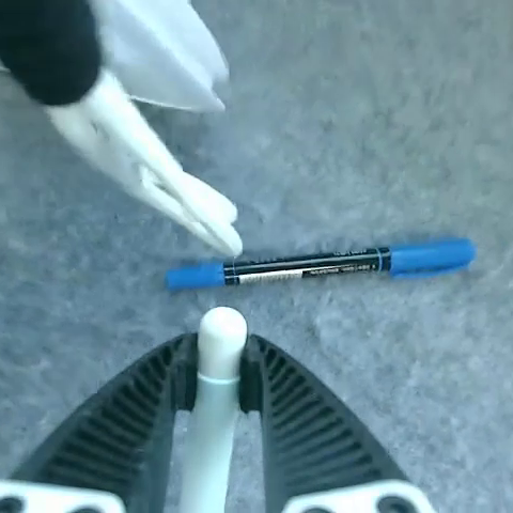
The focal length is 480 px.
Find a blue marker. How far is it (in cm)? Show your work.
Location: (320, 264)
Endpoints: (166, 284), (476, 252)
Span in the image = √((476 − 166)² + (284 − 252)²) = 312 px
True span ≈ 14.3 cm
Depth = focal length × true span ÷ span in the image = 480 × 14.3 ÷ 312 = 22.0 cm
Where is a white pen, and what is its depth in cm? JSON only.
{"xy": [221, 330], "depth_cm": 12.3}
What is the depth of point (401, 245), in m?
0.225
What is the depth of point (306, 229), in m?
0.229
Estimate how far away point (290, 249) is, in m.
0.226
